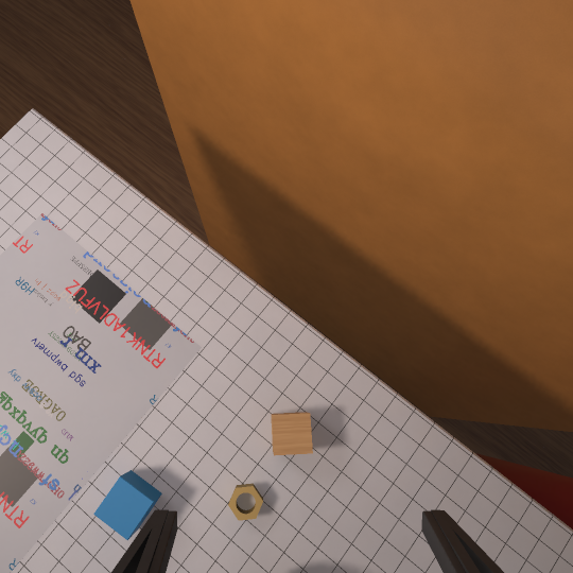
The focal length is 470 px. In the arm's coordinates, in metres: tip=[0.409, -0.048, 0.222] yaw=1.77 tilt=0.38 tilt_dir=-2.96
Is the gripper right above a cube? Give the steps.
Cube: at (291, 433)
Spot straight below the gripper: (271, 434)
Error right in the image ≈ 0.015 m
Error up in the image ≈ 0.003 m
Image right, in the arm's axes = (cos(yaw), sin(yaw)) = (cos(1.77), sin(1.77)) = (-0.198, 0.980)
Image up, in the arm's axes = (-sin(yaw), cos(yaw)) = (-0.980, -0.198)
Move = error right * image right + error up * image up = 0.015 * (-0.198, 0.980) + 0.003 * (-0.980, -0.198) = (-0.006, 0.014) m
Goal = tip + move = (0.409, -0.048) + (-0.006, 0.014) = (0.403, -0.034) m
Length of the move = sqrt((-0.006)^2 + 0.014^2) = 0.015 m
Lined up (within 0.02 m)? 0.015 < 0.02, so yes
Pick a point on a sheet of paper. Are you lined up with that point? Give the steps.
Sheet of paper: at (15, 403)
Spot straight below the gripper: (271, 434)
Error right in the image ≈ -0.232 m
Error up in the image ≈ 0.027 m
Image right, in the arm's axes = (cos(yaw), sin(yaw)) = (cos(1.77), sin(1.77)) = (-0.198, 0.980)
Image up, in the arm's axes = (-sin(yaw), cos(yaw)) = (-0.980, -0.198)
Move = error right * image right + error up * image up = -0.232 * (-0.198, 0.980) + 0.027 * (-0.980, -0.198) = (0.019, -0.233) m
Goal = tip + move = (0.409, -0.048) + (0.019, -0.233) = (0.428, -0.281) m
Length of the move = sqrt(0.019^2 + (-0.233)^2) = 0.234 m
Lined up (within 0.02 m)? 0.234 >= 0.02, so no
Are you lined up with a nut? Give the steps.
Nut: at (250, 511)
Spot straight below the gripper: (271, 434)
Error right in the image ≈ -0.019 m
Error up in the image ≈ -0.062 m
Image right, in the arm's axes = (cos(yaw), sin(yaw)) = (cos(1.77), sin(1.77)) = (-0.198, 0.980)
Image up, in the arm's axes = (-sin(yaw), cos(yaw)) = (-0.980, -0.198)
Move = error right * image right + error up * image up = -0.019 * (-0.198, 0.980) + (-0.062) * (-0.980, -0.198) = (0.065, -0.006) m
Goal = tip + move = (0.409, -0.048) + (0.065, -0.006) = (0.474, -0.054) m
Length of the move = sqrt(0.065^2 + (-0.006)^2) = 0.065 m
Lined up (within 0.02 m)? 0.065 >= 0.02, so no
